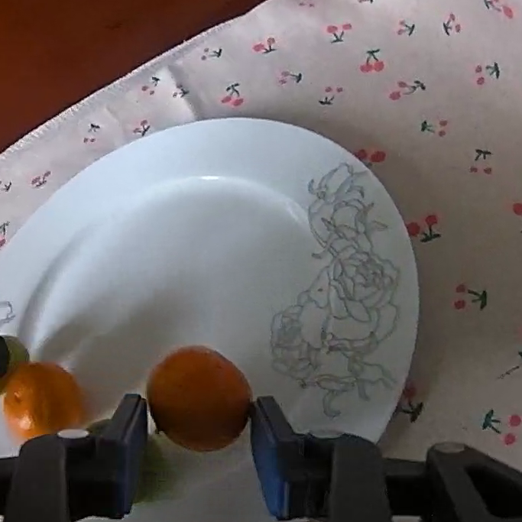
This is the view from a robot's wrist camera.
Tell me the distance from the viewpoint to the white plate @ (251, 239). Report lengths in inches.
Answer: That's 9.2 inches.
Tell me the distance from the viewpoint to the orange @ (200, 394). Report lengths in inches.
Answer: That's 5.3 inches.
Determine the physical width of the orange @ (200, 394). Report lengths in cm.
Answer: Best guess: 2.7 centimeters.
